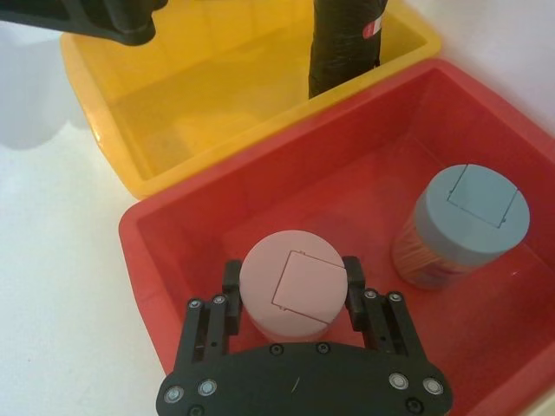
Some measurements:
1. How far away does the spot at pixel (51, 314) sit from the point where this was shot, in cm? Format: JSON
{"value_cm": 23.7}
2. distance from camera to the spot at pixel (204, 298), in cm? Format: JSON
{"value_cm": 23.2}
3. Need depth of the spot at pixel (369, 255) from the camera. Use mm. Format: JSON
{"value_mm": 238}
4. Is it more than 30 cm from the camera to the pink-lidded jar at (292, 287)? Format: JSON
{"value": false}
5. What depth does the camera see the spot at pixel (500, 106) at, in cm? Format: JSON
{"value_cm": 20.9}
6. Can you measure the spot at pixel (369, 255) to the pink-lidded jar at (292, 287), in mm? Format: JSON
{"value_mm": 97}
